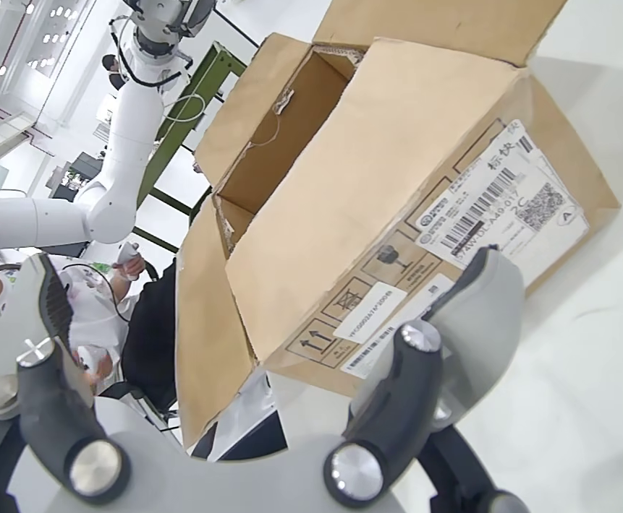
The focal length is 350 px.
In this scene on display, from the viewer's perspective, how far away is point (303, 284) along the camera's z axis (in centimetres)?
23.8

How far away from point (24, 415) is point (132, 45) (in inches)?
23.33

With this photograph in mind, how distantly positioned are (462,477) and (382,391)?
0.094 feet

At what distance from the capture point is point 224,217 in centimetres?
40.9

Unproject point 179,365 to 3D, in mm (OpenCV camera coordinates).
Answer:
(-136, 112, 340)

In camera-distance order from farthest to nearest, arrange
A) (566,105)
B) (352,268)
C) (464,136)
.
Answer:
(566,105) → (352,268) → (464,136)

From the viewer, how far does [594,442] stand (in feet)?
0.771

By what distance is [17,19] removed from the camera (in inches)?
173.45

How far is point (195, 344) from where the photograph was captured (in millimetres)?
325

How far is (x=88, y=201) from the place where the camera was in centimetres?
57.0

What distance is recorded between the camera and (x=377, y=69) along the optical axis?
261 mm

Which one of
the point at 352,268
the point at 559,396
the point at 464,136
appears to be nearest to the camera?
the point at 464,136

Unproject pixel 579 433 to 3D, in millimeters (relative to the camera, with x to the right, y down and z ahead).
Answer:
(168, 111, 243)

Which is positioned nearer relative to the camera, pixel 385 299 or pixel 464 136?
pixel 464 136

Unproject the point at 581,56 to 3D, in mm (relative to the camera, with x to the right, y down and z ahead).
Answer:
(248, -182, 332)

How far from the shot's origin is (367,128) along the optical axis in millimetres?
247

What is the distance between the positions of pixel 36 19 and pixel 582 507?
7.616 m

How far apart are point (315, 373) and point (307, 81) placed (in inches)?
13.89

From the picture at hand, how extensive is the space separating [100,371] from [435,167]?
928mm

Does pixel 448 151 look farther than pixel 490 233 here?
No

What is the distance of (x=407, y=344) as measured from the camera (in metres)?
0.084

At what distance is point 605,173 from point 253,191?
36.8 centimetres

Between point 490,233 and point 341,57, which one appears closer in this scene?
point 490,233
